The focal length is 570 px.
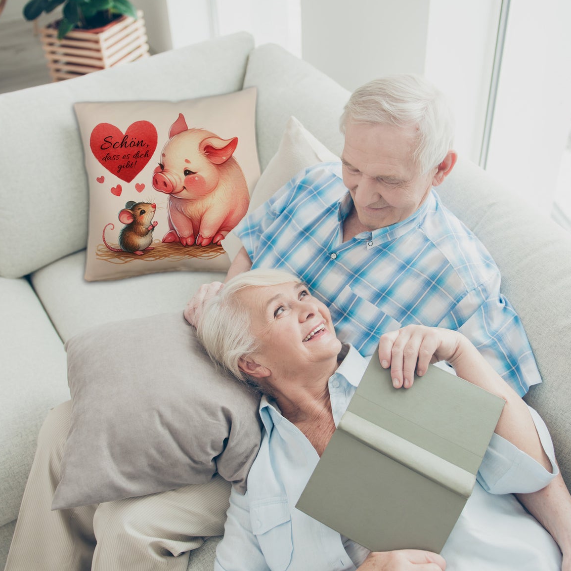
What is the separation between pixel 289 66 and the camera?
1874 mm

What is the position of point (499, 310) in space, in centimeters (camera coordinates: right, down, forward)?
(43, 5, 113)

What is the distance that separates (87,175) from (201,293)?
69cm

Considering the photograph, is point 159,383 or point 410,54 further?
point 410,54

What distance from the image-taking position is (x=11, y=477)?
131 cm

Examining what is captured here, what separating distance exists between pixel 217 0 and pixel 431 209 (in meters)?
2.58

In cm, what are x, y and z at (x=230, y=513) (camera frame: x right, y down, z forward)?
(-10, 42, 106)

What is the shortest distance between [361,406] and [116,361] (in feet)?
1.66

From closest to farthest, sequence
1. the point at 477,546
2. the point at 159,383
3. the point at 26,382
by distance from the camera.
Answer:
the point at 477,546 < the point at 159,383 < the point at 26,382

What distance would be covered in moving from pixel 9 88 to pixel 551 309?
420 cm

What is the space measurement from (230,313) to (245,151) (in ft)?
2.56

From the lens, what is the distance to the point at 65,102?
175 centimetres

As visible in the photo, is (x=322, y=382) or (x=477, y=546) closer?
(x=477, y=546)

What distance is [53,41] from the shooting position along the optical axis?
290 cm

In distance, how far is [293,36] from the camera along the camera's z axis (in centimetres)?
344

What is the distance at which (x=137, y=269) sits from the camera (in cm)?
176

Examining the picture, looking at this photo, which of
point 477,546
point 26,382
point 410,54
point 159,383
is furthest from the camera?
point 410,54

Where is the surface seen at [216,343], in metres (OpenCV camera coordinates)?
(-0.13, 0.11, 1.13)

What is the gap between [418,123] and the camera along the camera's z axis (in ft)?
3.43

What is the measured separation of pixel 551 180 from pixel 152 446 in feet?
5.21

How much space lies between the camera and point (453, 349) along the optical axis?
3.31 ft

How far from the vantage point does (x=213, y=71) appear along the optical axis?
1927 millimetres
